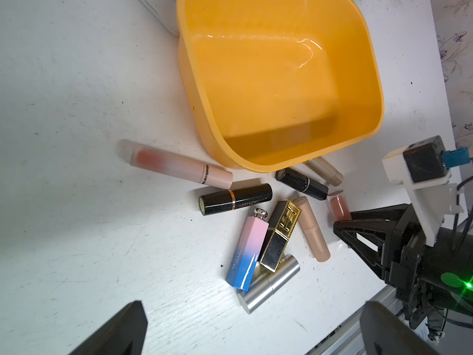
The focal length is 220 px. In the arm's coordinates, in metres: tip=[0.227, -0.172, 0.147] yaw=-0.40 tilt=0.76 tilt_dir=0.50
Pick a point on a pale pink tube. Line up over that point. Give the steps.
Pale pink tube: pixel (307, 221)
Where the gripper would land: (189, 259)
Gap right in the image ≈ 0.140 m
Gap up in the image ≈ 0.032 m
Image right, in the arm's axes = (cos(yaw), sin(yaw)) = (cos(-0.40), sin(-0.40)) = (0.921, -0.389)
Image up, in the arm's axes = (-sin(yaw), cos(yaw)) = (0.389, 0.921)
Move = gap right * image right + gap up * image up = 0.140 * (0.921, -0.389) + 0.032 * (0.389, 0.921) = (0.141, -0.025) m
Target = tip + move = (0.227, -0.172) + (0.141, -0.025) = (0.368, -0.197) m
Length of the move = sqrt(0.141^2 + (-0.025)^2) = 0.143 m
Lined up to begin with (within 0.02 m)? 0.143 >= 0.02, so no
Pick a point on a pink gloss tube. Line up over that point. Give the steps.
Pink gloss tube: pixel (159, 161)
Where the gripper would land: (189, 259)
Gap right in the image ≈ -0.031 m
Gap up in the image ≈ 0.084 m
Image right, in the arm's axes = (cos(yaw), sin(yaw)) = (cos(-0.40), sin(-0.40)) = (0.921, -0.389)
Image up, in the arm's axes = (-sin(yaw), cos(yaw)) = (0.389, 0.921)
Move = gap right * image right + gap up * image up = -0.031 * (0.921, -0.389) + 0.084 * (0.389, 0.921) = (0.004, 0.089) m
Target = tip + move = (0.227, -0.172) + (0.004, 0.089) = (0.231, -0.083) m
Length of the move = sqrt(0.004^2 + 0.089^2) = 0.089 m
Lined up to begin with (within 0.02 m)? 0.089 >= 0.02, so no
